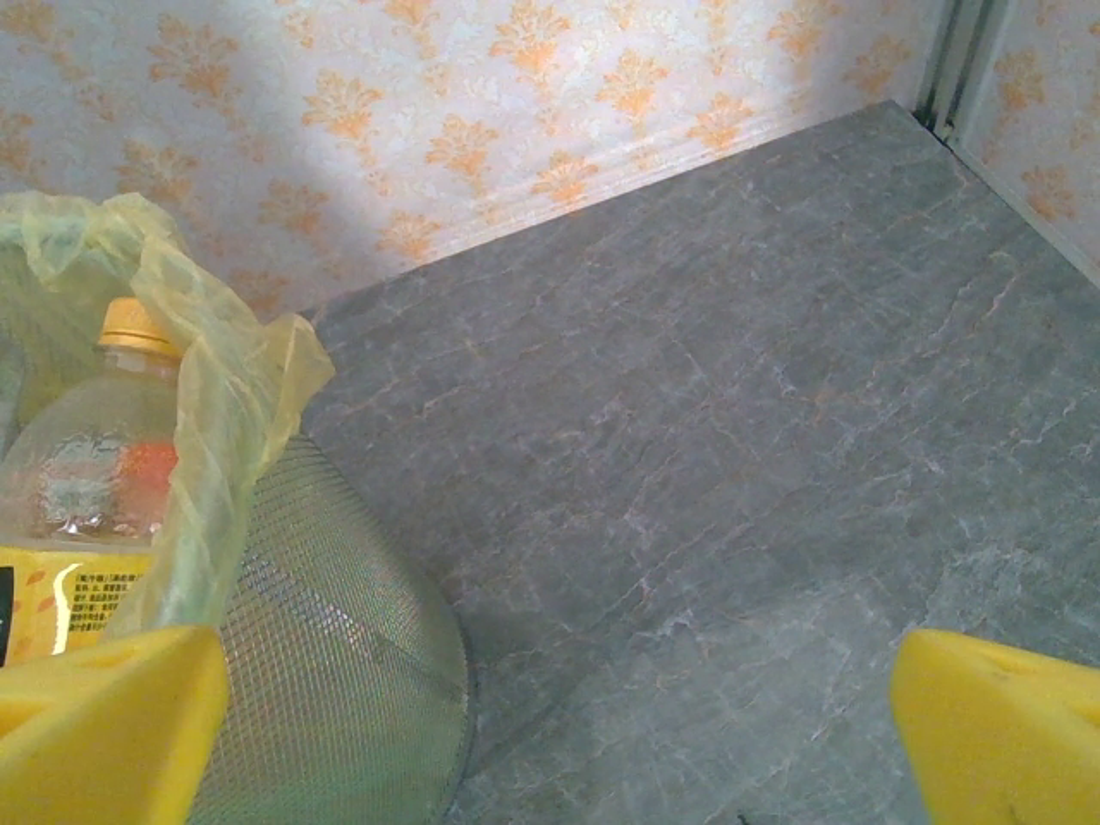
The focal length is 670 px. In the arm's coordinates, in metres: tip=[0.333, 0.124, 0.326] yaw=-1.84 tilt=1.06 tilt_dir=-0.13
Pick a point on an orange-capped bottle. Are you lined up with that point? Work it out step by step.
Orange-capped bottle: at (126, 332)
Going straight down, the gripper lands at: (702, 797)
Offset right in the picture ≈ -0.161 m
Offset up in the picture ≈ 0.125 m
Picture right, in the arm's axes = (cos(yaw), sin(yaw)) = (cos(-1.84), sin(-1.84)) = (-0.266, -0.964)
Picture up, in the arm's axes = (-sin(yaw), cos(yaw)) = (0.964, -0.266)
Move = offset right × picture right + offset up × picture up = -0.161 × (-0.266, -0.964) + 0.125 × (0.964, -0.266) = (0.163, 0.122) m
Target = tip + move = (0.333, 0.124) + (0.163, 0.122) = (0.496, 0.246) m
Length of the move = √(0.163² + 0.122²) = 0.204 m
Lined up (within 0.02 m)? 0.204 ≥ 0.02, so no
